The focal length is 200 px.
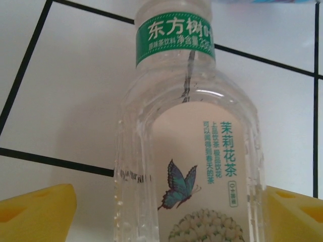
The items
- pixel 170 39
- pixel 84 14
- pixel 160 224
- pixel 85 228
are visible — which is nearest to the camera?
pixel 160 224

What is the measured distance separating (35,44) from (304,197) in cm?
16.1

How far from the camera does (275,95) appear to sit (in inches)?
5.68

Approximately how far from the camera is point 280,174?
132mm

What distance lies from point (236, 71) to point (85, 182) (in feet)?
0.405

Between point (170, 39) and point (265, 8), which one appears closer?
point (170, 39)

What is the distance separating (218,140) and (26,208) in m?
0.070

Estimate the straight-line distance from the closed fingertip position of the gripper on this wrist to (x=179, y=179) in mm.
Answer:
34

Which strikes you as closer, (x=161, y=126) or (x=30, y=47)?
(x=161, y=126)

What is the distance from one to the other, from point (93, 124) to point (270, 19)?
15.8cm

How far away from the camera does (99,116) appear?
120 mm

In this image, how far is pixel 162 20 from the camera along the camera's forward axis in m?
0.088

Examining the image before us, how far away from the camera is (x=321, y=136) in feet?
0.473

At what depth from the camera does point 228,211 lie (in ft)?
0.205

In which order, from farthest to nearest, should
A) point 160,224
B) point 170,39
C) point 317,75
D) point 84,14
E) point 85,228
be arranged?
point 317,75
point 84,14
point 85,228
point 170,39
point 160,224

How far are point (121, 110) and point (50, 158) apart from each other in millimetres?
48

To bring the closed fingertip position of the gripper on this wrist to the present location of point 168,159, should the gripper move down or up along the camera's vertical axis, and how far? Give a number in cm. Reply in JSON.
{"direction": "up", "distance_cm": 2.2}

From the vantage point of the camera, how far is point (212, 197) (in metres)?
0.063

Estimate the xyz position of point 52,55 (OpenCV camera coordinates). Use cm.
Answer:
(-6.7, -4.1, 12.2)

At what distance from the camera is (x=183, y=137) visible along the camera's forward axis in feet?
0.219

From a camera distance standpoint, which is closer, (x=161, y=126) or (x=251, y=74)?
(x=161, y=126)

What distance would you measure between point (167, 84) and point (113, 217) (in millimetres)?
81

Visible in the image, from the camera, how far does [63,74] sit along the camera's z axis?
12.1cm

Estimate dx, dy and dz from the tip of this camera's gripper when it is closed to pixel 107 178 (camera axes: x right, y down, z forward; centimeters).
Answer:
(-3.2, -0.2, 2.0)

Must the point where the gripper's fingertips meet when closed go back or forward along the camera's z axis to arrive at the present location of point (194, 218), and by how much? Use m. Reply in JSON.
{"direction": "back", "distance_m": 0.032}

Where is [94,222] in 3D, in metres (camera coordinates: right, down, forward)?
(-0.036, 0.055, 0.108)

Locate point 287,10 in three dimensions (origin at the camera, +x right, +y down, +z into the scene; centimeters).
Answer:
(10.4, -9.2, 16.3)
